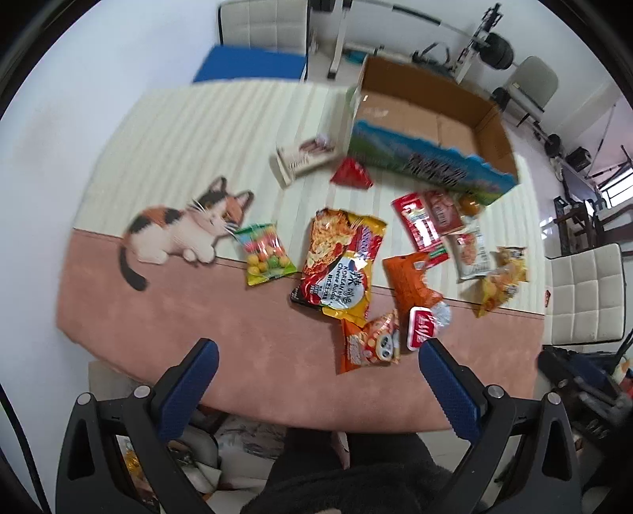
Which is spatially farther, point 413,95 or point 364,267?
point 413,95

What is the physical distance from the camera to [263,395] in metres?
0.35

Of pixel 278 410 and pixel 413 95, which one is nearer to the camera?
pixel 278 410

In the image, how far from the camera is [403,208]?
1.378 feet

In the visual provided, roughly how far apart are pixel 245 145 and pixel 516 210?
652 mm

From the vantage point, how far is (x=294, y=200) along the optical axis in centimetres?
41.2

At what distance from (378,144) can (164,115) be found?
54.5 centimetres

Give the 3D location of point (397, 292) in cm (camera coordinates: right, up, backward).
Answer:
(13.3, -4.0, -38.7)

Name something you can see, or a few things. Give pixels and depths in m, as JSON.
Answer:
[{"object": "counter", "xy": [257, 356], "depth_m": 0.361}, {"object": "big noodle pack", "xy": [340, 261], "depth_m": 0.368}, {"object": "small candy bag", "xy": [265, 253], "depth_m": 0.387}, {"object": "cardboard box", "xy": [431, 130], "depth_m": 0.458}, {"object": "printed cat", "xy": [186, 233], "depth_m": 0.391}]

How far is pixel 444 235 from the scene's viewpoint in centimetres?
41.6

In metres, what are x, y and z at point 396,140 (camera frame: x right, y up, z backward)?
(0.122, 0.198, -0.325)

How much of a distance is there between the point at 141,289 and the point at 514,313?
764 millimetres

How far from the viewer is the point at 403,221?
0.41 m

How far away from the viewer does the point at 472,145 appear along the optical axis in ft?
1.50

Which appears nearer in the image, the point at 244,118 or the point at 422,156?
the point at 422,156

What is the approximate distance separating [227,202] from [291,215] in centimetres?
12.1

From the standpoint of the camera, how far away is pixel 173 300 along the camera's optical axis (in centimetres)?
36.8

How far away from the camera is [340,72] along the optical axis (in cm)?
141.6
